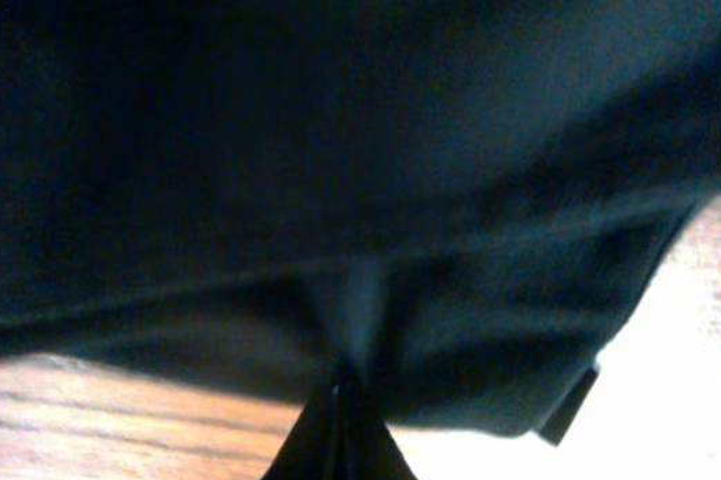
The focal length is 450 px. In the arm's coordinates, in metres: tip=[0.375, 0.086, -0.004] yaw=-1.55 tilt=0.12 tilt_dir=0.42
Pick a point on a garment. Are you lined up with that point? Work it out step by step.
Garment: at (242, 191)
Where the gripper would land: (338, 394)
Offset right in the picture ≈ -0.019 m
Offset up in the picture ≈ 0.045 m
Picture right, in the arm's axes = (cos(yaw), sin(yaw)) = (cos(-1.55), sin(-1.55)) = (0.021, -1.000)
Picture up, in the arm's axes = (-sin(yaw), cos(yaw)) = (1.000, 0.021)
Move = offset right * picture right + offset up * picture up = -0.019 * (0.021, -1.000) + 0.045 * (1.000, 0.021) = (0.045, 0.020) m
Target = tip + move = (0.375, 0.086) + (0.045, 0.020) = (0.420, 0.106) m
Distance to move = sqrt(0.045^2 + 0.020^2) = 0.049 m
Lined up (within 0.02 m)? 0.049 >= 0.02, so no
